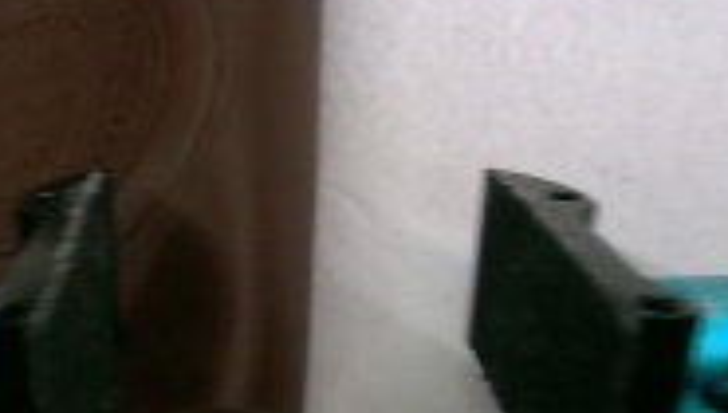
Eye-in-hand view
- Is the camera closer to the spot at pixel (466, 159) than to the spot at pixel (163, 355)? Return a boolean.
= false
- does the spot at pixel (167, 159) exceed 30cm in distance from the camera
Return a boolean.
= false
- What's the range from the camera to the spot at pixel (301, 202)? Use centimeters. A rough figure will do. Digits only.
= 12
